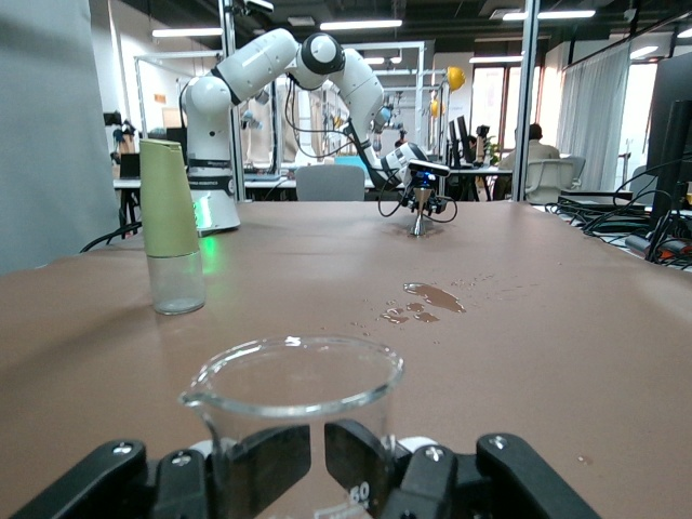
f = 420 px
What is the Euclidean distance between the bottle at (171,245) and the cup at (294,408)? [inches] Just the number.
20.2

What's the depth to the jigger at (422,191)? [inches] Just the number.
42.7

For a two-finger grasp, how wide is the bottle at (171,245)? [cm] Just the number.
6.4

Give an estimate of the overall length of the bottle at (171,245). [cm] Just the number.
23.3

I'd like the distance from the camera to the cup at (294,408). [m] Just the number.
0.098

